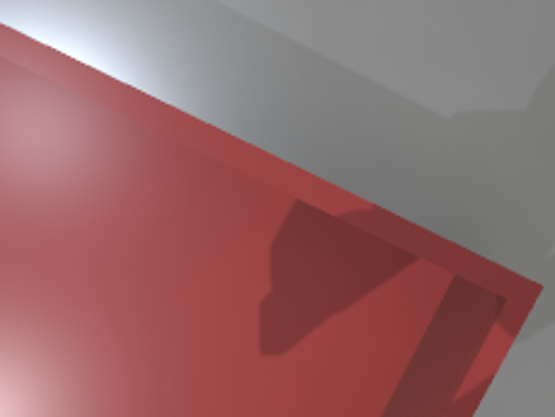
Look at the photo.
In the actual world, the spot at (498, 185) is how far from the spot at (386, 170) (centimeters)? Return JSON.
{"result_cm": 3.8}

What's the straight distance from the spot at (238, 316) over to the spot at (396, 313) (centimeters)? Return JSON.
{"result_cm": 5.3}

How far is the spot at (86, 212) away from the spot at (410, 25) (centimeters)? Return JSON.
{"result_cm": 12.0}

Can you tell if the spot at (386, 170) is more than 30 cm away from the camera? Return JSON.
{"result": false}

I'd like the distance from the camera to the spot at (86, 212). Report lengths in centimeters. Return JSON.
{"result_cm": 20.5}

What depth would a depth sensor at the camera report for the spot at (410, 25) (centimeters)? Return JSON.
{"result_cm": 20.6}

